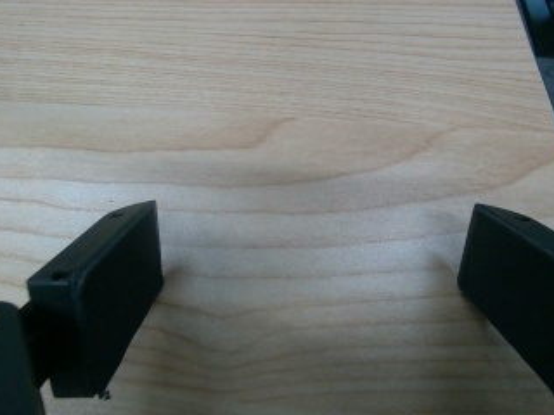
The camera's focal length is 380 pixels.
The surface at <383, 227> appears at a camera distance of 11 cm.
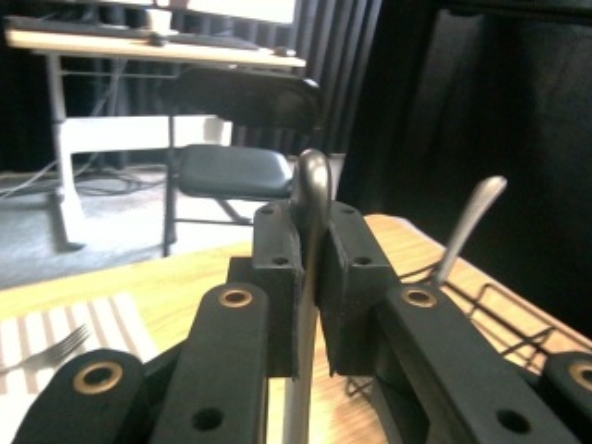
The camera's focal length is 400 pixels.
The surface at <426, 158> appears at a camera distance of 167 cm.
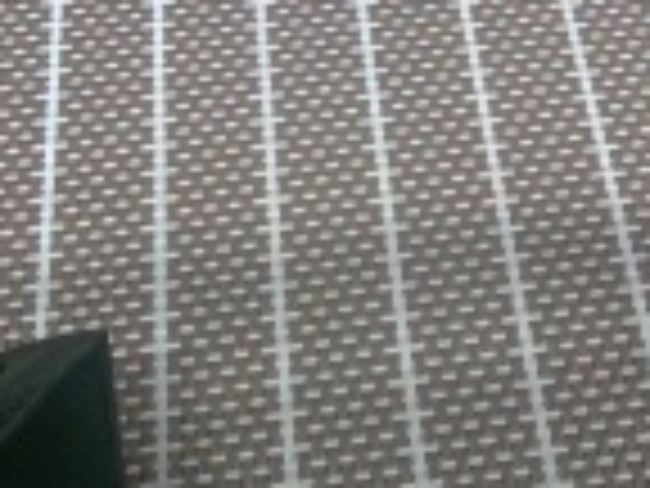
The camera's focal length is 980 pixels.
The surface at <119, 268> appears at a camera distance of 12 cm.
